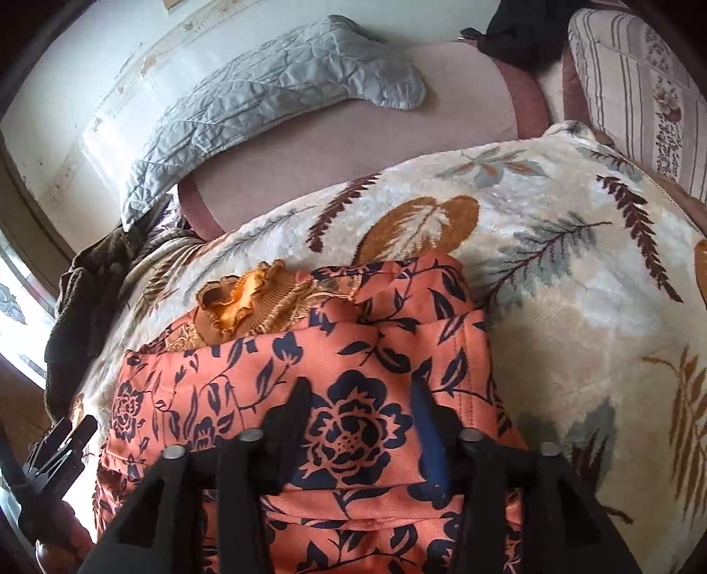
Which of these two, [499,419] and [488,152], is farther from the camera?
[488,152]

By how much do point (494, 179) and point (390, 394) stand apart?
0.30m

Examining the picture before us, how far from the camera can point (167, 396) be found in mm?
216

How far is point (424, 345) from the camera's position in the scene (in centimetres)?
16.3

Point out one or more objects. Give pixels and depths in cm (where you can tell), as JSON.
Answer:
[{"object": "collar", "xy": [247, 300], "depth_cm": 25.8}, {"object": "striped cushion", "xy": [640, 88]}]

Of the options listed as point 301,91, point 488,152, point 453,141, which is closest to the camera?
point 301,91

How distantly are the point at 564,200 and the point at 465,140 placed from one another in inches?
9.24

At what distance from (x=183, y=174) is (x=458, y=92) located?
1.645 feet

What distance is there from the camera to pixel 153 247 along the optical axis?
49.6cm

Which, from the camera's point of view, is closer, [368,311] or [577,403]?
[577,403]

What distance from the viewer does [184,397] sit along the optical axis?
208mm

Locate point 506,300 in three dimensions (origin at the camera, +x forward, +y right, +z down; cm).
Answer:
(18.9, 11.4, -0.8)

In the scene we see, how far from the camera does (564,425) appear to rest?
0.12 m

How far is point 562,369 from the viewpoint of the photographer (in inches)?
5.50

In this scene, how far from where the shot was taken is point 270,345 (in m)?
0.19

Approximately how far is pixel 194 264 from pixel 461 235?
0.44m

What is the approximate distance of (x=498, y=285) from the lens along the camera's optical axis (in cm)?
19.9

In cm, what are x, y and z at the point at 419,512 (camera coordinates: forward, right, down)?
(10.2, 2.9, 9.6)
